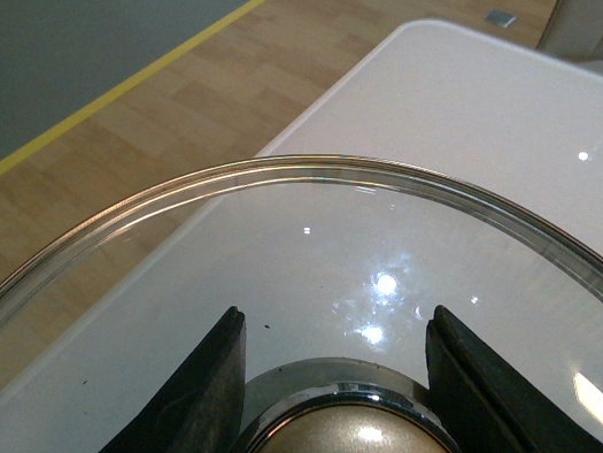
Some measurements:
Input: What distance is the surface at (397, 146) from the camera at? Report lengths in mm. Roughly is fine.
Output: 410
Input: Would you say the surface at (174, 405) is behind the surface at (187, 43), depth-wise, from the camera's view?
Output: nope
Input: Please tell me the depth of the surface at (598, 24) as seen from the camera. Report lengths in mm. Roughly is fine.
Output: 969
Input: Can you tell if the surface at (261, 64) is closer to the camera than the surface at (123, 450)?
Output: nope
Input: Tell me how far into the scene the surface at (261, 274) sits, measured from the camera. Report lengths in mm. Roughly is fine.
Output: 196
